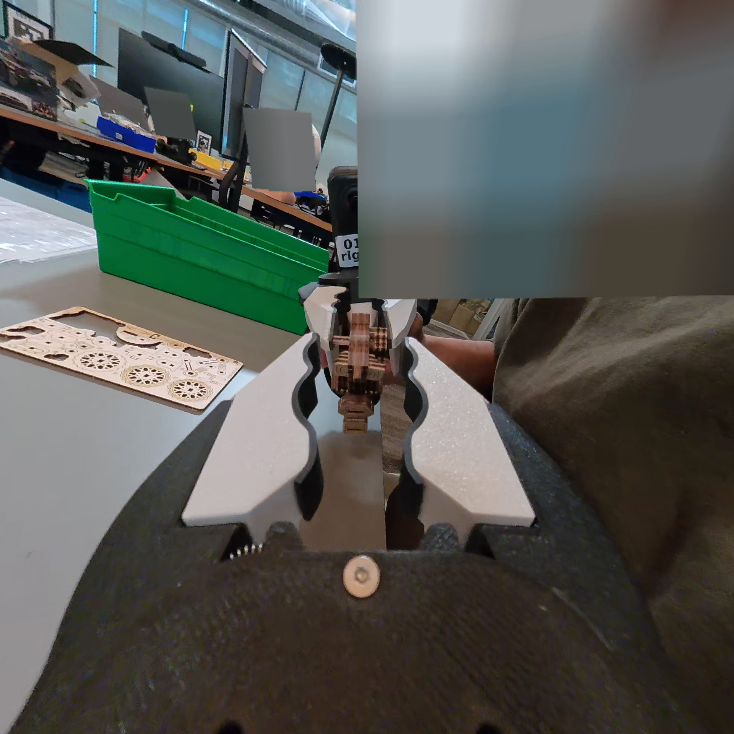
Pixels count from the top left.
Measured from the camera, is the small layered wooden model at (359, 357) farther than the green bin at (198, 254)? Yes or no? No.
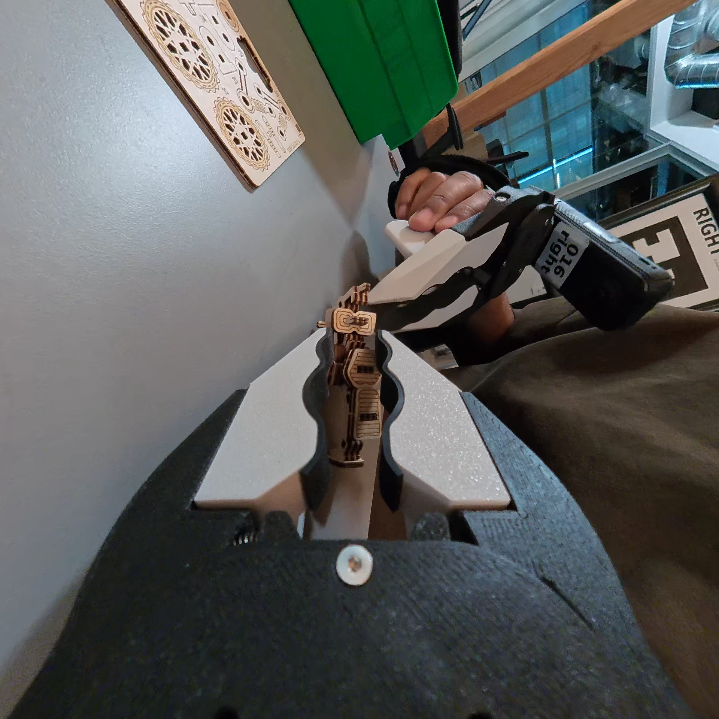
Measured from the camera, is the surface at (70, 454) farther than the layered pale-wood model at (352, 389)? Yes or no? No.
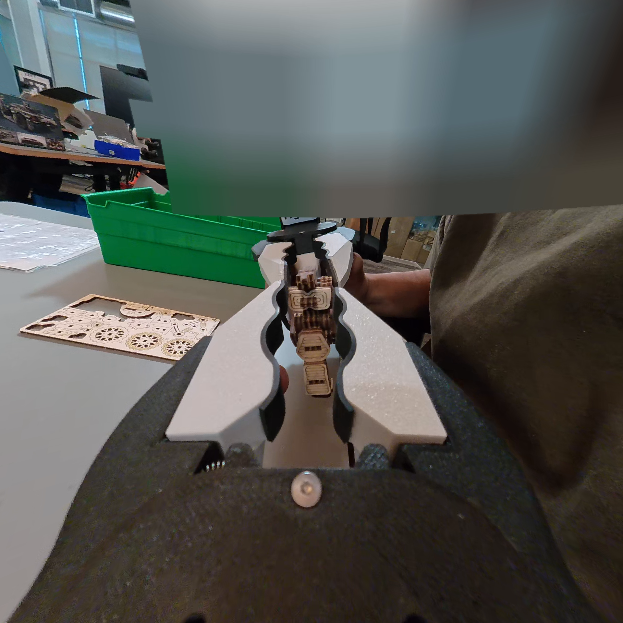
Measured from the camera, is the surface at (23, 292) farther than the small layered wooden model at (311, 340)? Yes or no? Yes.
